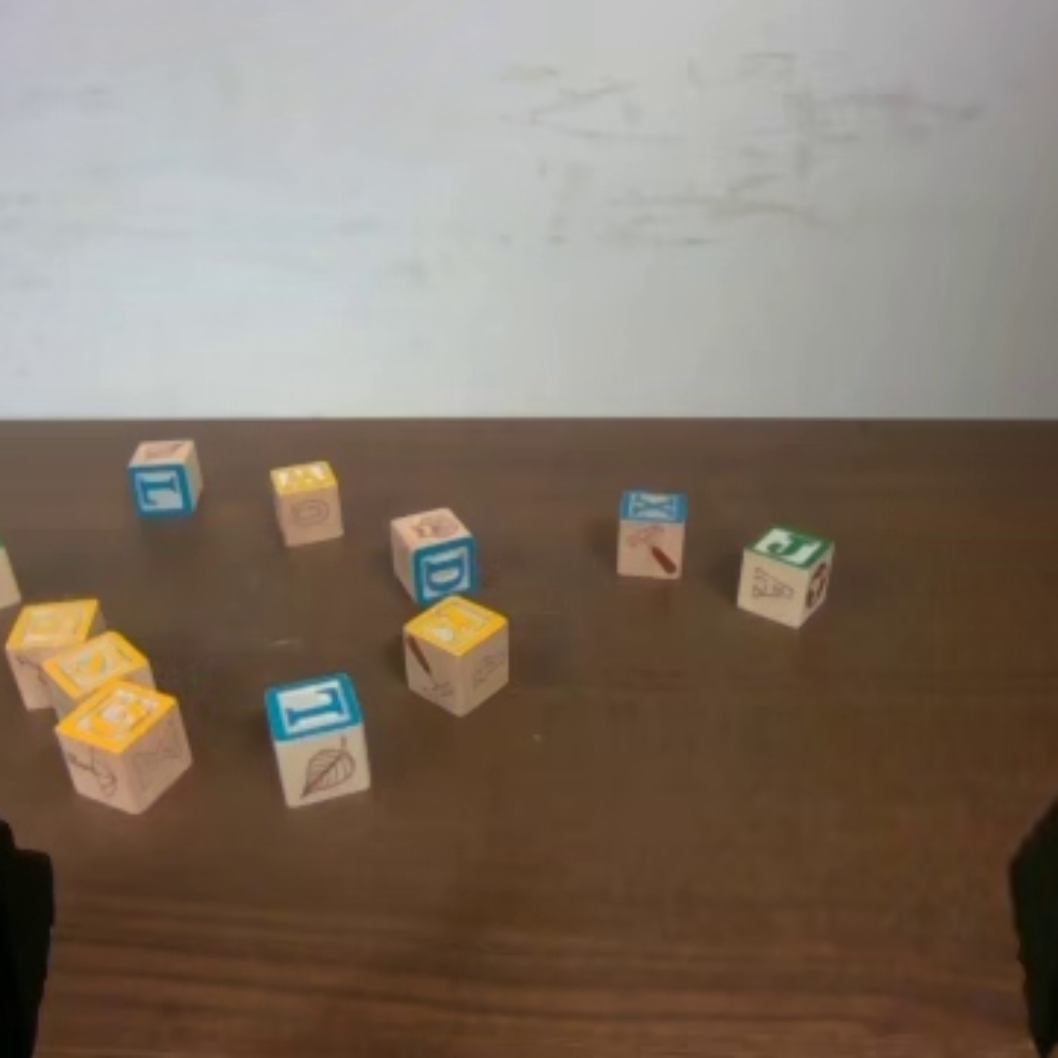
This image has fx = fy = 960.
> From this photo, how wide is the block near <124, 730>?
(A) 1in
(B) 2in
B
> What's the z-distance of the block near <124, 730> from the camera?
(A) 20in
(B) 13in
B
